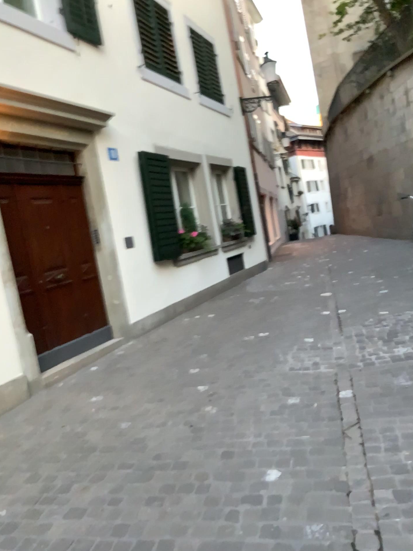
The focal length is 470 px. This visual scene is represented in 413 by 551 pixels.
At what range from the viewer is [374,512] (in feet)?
6.77

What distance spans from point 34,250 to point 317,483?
137 inches

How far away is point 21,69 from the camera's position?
4.40 metres

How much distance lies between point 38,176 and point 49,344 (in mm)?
1715

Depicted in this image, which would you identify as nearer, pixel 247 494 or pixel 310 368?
pixel 247 494

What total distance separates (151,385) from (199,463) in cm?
142

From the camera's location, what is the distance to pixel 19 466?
2.90 meters

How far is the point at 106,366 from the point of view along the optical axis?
4637mm

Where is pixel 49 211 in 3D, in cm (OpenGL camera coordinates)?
(-164, 67, -485)

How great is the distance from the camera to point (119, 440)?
3.06 meters

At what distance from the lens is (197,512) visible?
7.30ft

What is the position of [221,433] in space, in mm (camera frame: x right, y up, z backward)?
(96, -1000, -2971)

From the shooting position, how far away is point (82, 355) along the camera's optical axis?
5.00 meters

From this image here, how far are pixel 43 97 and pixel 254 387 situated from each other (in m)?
3.31

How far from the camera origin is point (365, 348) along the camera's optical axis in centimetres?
415

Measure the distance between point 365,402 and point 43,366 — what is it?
306cm

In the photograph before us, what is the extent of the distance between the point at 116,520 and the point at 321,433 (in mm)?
1268

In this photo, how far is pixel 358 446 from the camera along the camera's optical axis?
259 centimetres

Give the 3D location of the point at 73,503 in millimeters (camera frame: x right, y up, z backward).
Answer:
(-688, -1177, -2431)
